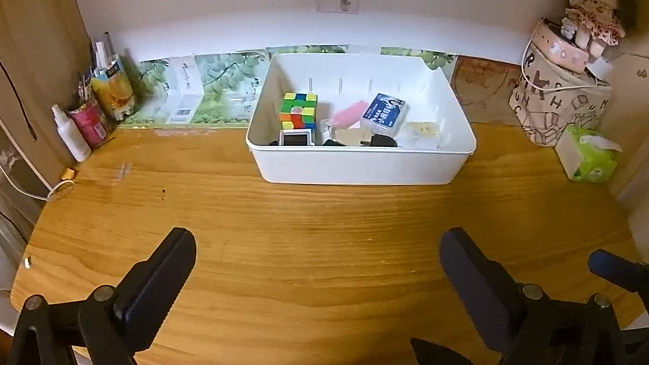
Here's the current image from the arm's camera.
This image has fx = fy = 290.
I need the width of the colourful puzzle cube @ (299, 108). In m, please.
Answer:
0.057m
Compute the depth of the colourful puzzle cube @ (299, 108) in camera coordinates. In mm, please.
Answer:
463mm
